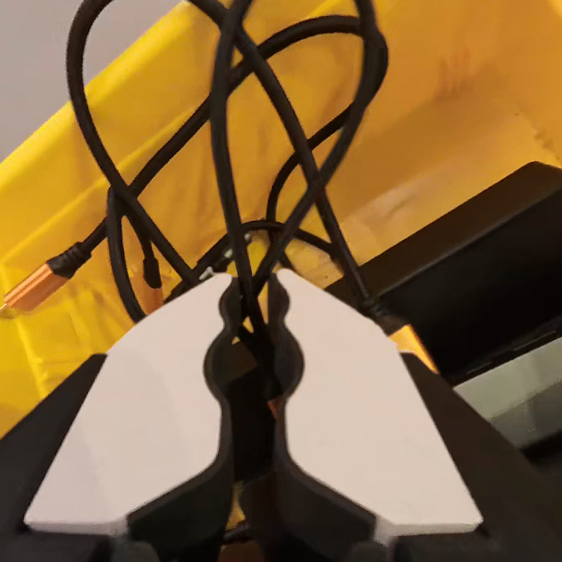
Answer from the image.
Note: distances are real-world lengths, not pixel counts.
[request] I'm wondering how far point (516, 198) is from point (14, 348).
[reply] 0.170m
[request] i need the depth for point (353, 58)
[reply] 0.154m
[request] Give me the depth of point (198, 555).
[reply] 0.125m
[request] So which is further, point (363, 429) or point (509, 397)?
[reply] point (509, 397)
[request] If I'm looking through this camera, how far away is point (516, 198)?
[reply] 0.140m
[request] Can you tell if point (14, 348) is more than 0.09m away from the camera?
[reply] yes
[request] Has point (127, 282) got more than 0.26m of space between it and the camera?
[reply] no
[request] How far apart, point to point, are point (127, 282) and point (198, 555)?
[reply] 0.085m
